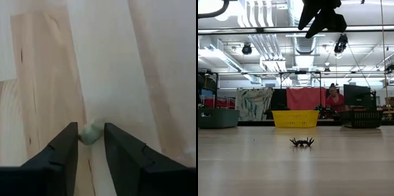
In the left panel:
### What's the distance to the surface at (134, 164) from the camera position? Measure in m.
About 0.066 m.

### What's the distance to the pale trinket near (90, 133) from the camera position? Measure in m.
About 0.115 m.

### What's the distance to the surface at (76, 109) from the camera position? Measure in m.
About 0.118 m.

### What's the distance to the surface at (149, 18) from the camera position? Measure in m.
About 0.129 m.

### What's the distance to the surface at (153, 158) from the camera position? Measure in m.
About 0.066 m.

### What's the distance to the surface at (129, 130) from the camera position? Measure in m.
About 0.118 m.

